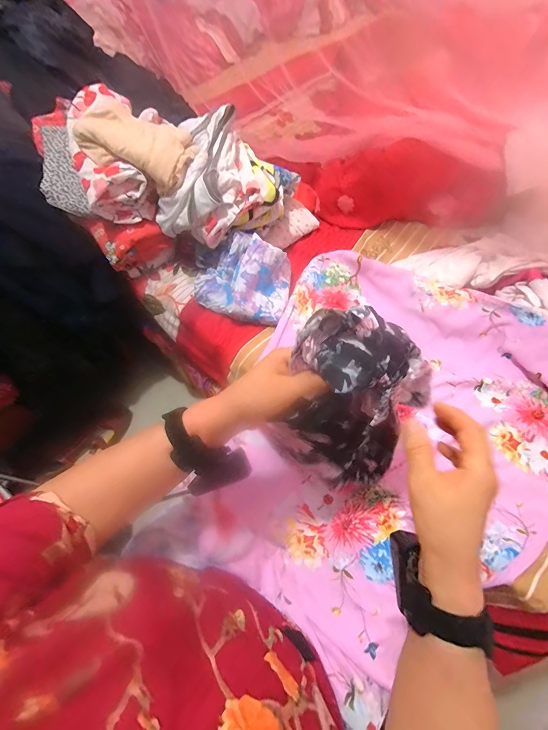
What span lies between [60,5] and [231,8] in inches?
28.47

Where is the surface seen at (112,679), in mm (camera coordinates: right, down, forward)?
(-104, 202, 207)

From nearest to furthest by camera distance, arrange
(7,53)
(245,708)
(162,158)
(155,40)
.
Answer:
(245,708)
(162,158)
(7,53)
(155,40)

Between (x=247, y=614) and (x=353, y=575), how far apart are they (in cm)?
16.3

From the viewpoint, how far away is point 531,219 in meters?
0.652

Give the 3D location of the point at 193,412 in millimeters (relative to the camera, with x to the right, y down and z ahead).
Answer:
(-83, 49, 333)

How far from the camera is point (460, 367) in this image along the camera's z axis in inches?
23.23

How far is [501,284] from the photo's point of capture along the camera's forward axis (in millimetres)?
631

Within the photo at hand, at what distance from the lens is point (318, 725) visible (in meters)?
0.256

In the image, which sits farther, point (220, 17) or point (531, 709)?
point (220, 17)

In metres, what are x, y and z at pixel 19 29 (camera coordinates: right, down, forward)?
(-0.508, -0.670, 0.644)

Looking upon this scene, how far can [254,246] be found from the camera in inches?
23.61

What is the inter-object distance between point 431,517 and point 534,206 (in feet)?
2.305

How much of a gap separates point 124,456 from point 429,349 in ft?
1.765

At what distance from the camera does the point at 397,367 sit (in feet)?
1.008

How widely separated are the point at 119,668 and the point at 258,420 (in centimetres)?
20.6

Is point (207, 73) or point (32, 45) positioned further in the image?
point (207, 73)

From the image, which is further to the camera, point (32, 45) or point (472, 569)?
point (32, 45)

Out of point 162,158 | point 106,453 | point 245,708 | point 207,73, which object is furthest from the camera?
point 207,73

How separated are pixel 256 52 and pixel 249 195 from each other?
1.112 m

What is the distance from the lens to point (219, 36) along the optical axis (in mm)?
1165

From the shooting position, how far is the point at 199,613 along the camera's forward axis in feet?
0.999

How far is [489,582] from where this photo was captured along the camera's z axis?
44.2 centimetres
